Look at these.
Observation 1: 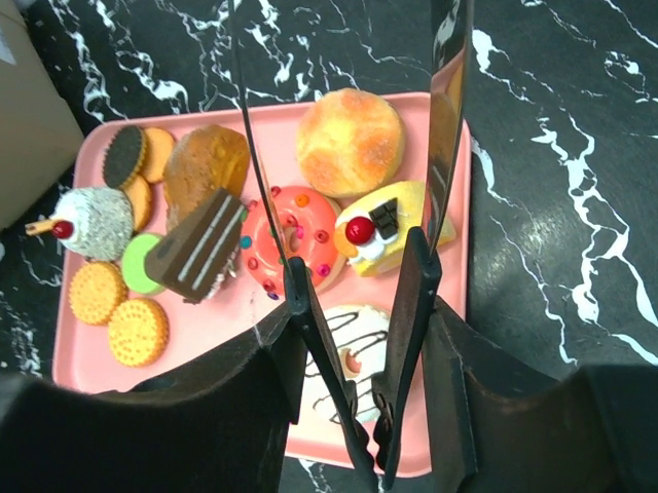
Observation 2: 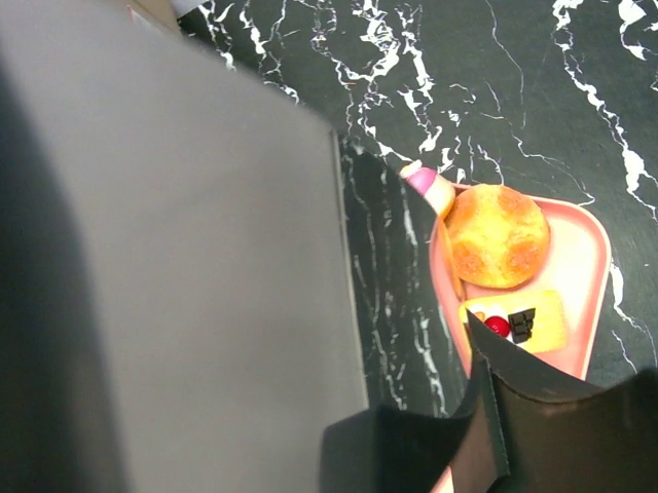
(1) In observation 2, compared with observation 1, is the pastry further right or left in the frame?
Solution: right
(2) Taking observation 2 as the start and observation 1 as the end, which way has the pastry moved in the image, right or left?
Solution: left
